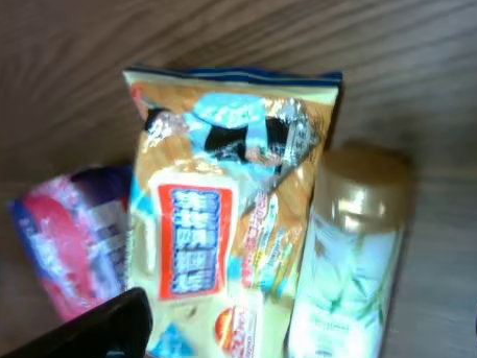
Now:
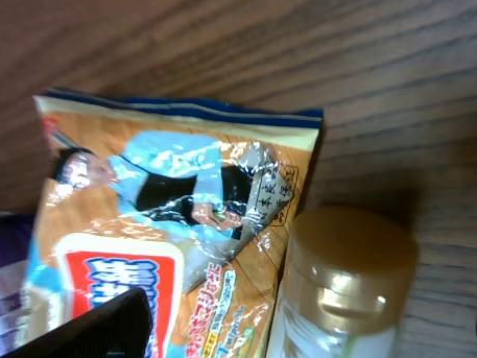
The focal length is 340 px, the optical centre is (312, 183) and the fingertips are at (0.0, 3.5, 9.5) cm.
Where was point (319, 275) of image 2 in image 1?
[338, 189]
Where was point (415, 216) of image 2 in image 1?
[415, 154]
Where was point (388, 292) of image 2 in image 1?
[387, 200]
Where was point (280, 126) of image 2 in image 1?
[308, 86]
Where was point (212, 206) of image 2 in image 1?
[260, 149]
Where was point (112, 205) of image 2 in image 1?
[187, 149]
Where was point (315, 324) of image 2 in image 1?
[337, 228]
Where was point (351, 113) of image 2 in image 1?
[364, 74]
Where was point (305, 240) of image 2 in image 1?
[328, 167]
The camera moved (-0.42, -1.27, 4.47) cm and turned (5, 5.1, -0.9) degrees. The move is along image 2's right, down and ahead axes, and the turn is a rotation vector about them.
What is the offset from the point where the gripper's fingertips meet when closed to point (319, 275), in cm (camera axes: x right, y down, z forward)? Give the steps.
Same point in image 1: (338, 189)
Lens distortion: small
Without the rotation = (338, 189) rotated by (-5, -5.1, 0.9) degrees = (307, 219)
Parallax in y = 219 - 275 = -56 px
Pixels from centre = 219 - 183 = 36 px
Depth = (focal length × move down - pixels from centre × move ahead) / parallax = (340 × (-1.27) - 36 × 4.47) / (-56) = (-431.8 - 160.92) / (-56) = -592.72 / (-56) = 10.6 cm
Right of the camera = (x - centre x) × depth / focal length = (319 - 312) × 10.6 / 340 = 0.2 cm
Down from the camera = (y - centre y) × depth / focal length = (275 - 183) × 10.6 / 340 = 2.9 cm
From the fingertips = (right, down, depth) - fingertips = (0.2, 2.9, 10.6) - (0.0, 3.5, 9.5) = (0.2, -0.6, 1.1) cm
Would the fingertips close on that exact spot? maybe
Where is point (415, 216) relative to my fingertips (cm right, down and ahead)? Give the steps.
Same point in image 1: (415, 154)
Lens distortion: small
Without the rotation = (415, 154) rotated by (-5, -5.1, 0.9) degrees = (383, 185)
Parallax in x = 383 - 415 = -32 px
Pixels from centre = 383 - 312 = 71 px
Depth = (focal length × move right - pixels from centre × move ahead) / parallax = (340 × (-0.42) - 71 × 4.47) / (-32) = (-142.8 - 317.37) / (-32) = -460.17 / (-32) = 14.4 cm
Right of the camera = (x - centre x) × depth / focal length = (415 - 312) × 14.4 / 340 = 4.4 cm
Down from the camera = (y - centre y) × depth / focal length = (216 - 183) × 14.4 / 340 = 1.4 cm
From the fingertips = (right, down, depth) - fingertips = (4.4, 1.4, 14.4) - (0.0, 3.5, 9.5) = (4.4, -2.1, 4.9) cm
Would the fingertips close on that exact spot? no
